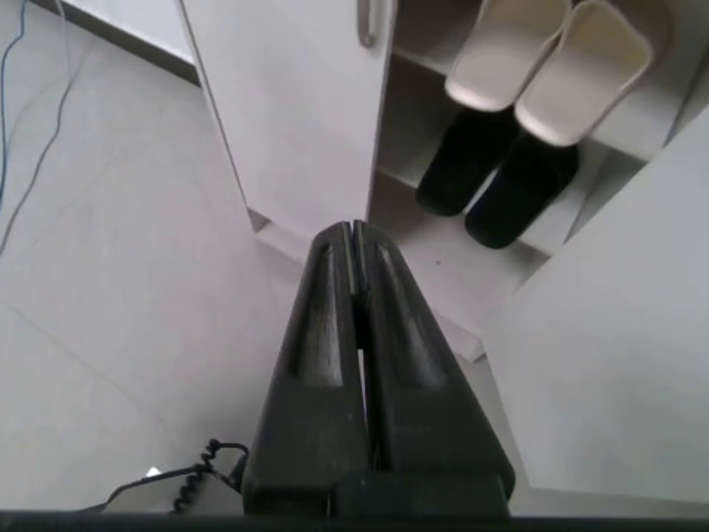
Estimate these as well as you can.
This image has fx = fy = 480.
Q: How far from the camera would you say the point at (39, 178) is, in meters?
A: Around 1.242 m.
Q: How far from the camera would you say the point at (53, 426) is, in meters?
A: Around 1.027 m.
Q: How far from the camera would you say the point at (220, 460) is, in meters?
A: Around 0.994 m.
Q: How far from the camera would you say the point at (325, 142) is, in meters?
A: Around 0.621 m.
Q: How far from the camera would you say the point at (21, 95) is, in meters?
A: Around 1.340 m.
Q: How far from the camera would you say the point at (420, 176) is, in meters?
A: Around 0.785 m.
